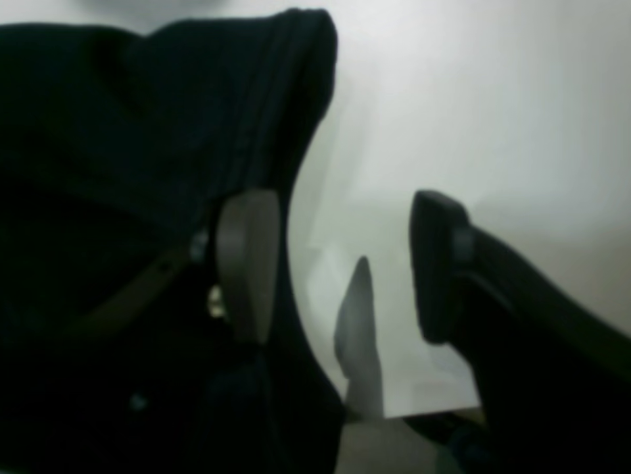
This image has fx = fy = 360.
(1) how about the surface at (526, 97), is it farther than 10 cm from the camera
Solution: yes
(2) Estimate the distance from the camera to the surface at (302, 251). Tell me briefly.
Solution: That's 17 cm.
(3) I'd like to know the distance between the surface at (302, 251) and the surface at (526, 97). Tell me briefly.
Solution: I'd say 13 cm.
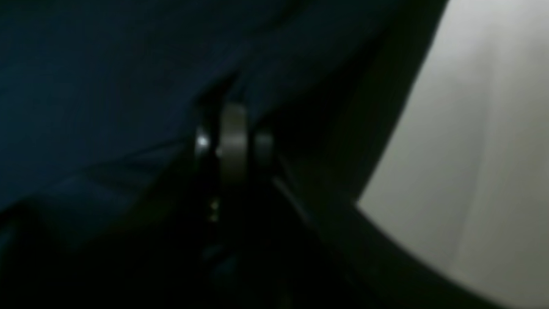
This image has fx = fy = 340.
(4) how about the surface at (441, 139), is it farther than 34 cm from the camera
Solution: no
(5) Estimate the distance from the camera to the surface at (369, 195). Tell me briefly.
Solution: That's 16 cm.
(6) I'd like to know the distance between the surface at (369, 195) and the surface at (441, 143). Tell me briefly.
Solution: I'd say 4 cm.
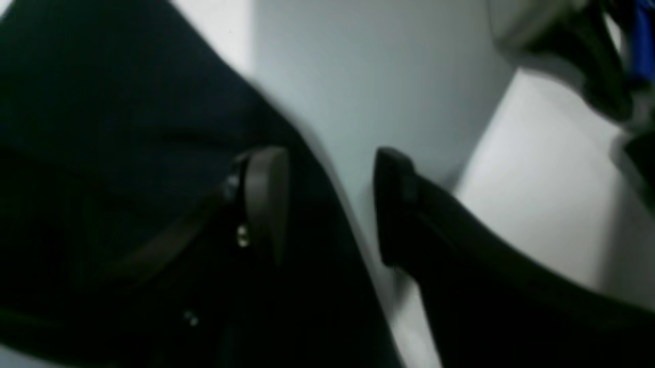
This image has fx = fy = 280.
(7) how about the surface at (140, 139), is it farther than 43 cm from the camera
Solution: no
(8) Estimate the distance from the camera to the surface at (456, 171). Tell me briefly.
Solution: That's 20 cm.
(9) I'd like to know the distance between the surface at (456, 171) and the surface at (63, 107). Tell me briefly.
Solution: I'd say 27 cm.
